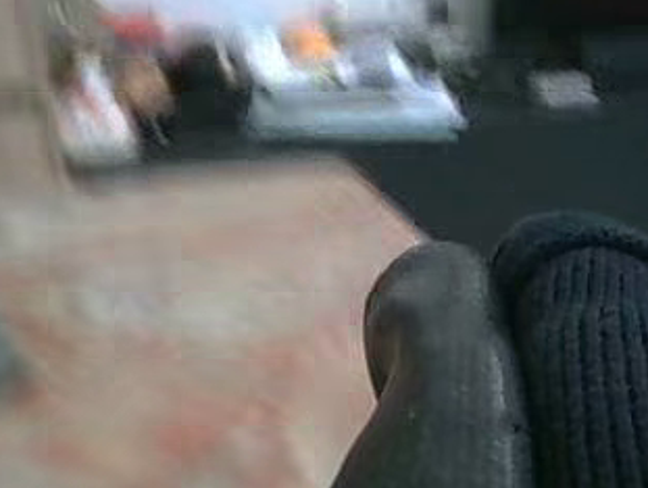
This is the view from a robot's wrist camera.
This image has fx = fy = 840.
State how much farther from the camera pixel column 44, row 280 is than pixel column 228, row 418. In inches, please. Answer: 5.1
Can you estimate how far pixel column 121, row 49 is from pixel column 65, row 401? In inches, please. Answer: 41.3
Which of the two, pixel column 65, row 401 or pixel column 36, row 315, is further from the camera? Answer: pixel column 36, row 315
How far is pixel column 103, row 284 from where the picture was taken? In inches, please. Answer: 19.2
How far from pixel column 228, row 418 is pixel column 1, row 172? In inches, please. Answer: 28.0
What's the camera depth reading for pixel column 121, row 49? In inches, please. Answer: 53.0
Let me know whether pixel column 1, row 172 is farther from the camera than 83 inches. Reply YES or NO. Answer: NO
